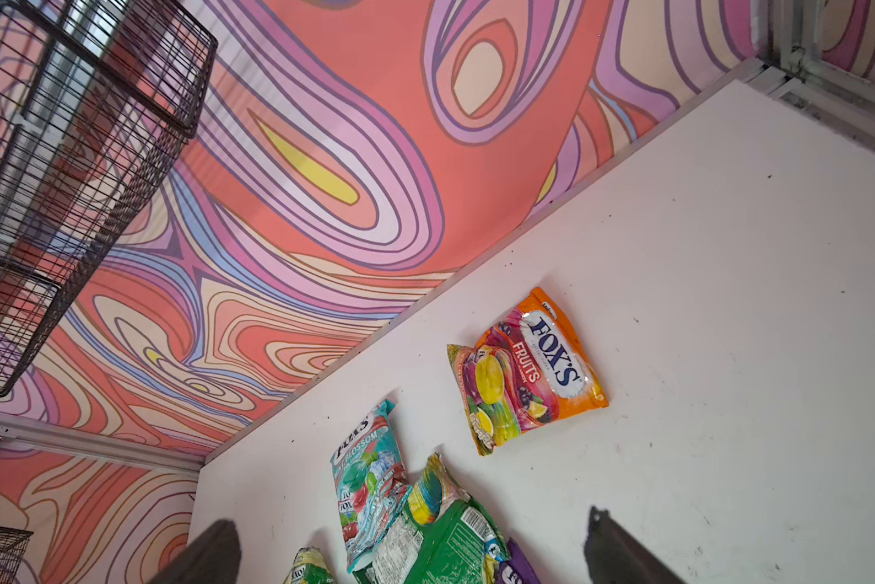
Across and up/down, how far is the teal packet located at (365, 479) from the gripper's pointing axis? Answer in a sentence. The in-plane displacement from the gripper axis to the teal packet located at (365, 479) amounts to 1.9 inches to the left and 11.0 inches down.
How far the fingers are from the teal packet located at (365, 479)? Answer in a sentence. The teal packet located at (365, 479) is located 15.5 inches from the end effector's fingertips.
